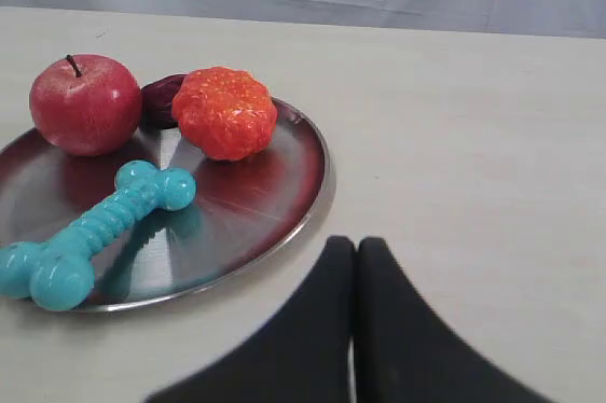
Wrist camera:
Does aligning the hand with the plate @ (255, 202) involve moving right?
Nope
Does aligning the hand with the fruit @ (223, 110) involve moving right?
Nope
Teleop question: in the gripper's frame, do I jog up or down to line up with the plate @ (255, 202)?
The gripper should go down.
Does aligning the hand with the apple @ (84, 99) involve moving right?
Nope
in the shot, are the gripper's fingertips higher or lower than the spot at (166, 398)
In the shot, the gripper's fingertips appear higher than the spot at (166, 398).
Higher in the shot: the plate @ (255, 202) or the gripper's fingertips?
In the shot, the plate @ (255, 202) appears higher than the gripper's fingertips.
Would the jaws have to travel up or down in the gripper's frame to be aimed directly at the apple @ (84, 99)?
Move the gripper down.
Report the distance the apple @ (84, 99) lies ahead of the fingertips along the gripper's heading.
295mm or so.
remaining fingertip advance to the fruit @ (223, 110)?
About 290mm along the axis.
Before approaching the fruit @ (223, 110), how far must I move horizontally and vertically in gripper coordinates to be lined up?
The gripper should go 90mm left and 46mm down.
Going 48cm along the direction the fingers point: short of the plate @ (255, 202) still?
Nope
